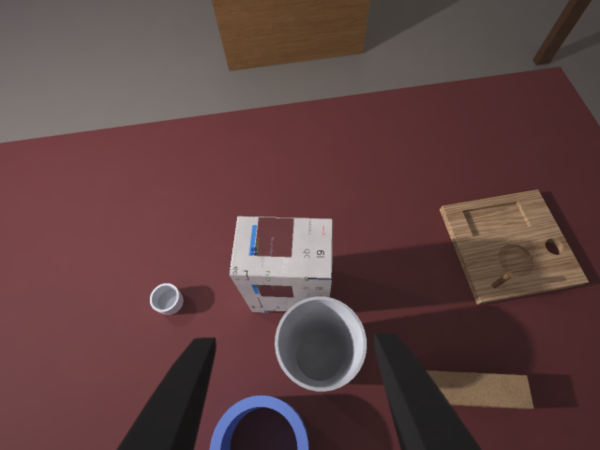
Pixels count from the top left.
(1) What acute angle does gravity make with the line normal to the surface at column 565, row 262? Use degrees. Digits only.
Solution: 0
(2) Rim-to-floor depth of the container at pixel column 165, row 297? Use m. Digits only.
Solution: 0.018
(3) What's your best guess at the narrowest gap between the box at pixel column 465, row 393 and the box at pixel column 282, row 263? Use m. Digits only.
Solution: 0.113
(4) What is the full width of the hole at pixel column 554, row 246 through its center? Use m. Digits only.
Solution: 0.023
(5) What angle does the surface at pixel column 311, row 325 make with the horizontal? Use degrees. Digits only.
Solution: 82
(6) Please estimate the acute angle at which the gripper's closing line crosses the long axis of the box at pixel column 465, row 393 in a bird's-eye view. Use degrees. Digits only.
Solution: 4
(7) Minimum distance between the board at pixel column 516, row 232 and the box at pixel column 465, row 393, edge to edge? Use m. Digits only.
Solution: 0.084
